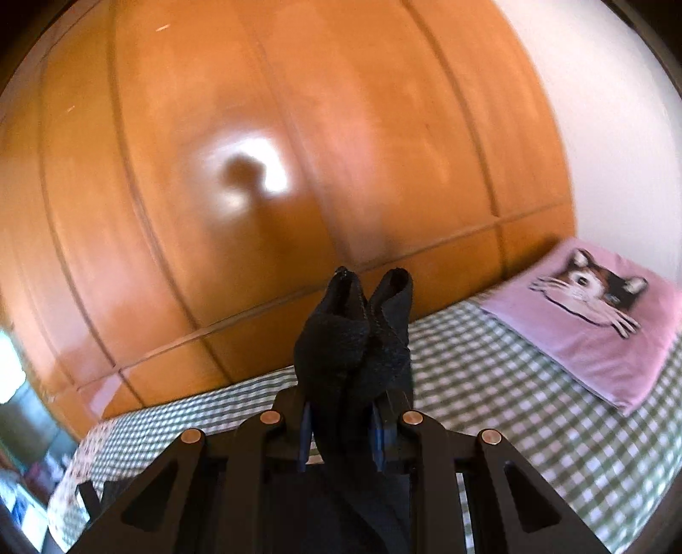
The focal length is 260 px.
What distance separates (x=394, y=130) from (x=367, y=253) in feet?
0.873

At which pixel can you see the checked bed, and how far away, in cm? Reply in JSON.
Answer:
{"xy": [511, 383], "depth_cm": 31.7}

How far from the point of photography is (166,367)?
0.570 meters

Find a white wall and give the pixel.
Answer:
(597, 127)

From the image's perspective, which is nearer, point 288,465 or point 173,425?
point 288,465

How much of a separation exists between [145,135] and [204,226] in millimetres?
291

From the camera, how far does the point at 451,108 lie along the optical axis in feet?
1.412

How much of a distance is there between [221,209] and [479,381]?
1.841 ft

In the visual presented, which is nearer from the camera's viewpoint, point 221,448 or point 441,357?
point 221,448

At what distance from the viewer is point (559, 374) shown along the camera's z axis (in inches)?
10.71

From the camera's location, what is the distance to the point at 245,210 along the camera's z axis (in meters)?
0.473

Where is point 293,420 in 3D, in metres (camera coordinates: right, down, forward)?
(-0.016, 0.043, 0.083)

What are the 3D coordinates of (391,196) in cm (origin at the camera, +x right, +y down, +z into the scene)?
(9.9, -19.6, 48.4)

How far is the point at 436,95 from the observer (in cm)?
41.9

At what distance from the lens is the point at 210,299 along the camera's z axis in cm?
52.4

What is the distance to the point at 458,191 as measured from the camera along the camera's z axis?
0.486 metres

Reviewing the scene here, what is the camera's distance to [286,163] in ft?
1.479

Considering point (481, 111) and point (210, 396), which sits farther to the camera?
point (210, 396)

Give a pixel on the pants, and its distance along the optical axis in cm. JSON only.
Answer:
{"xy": [353, 341], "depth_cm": 9.2}

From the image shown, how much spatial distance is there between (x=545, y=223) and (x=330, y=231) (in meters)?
0.578
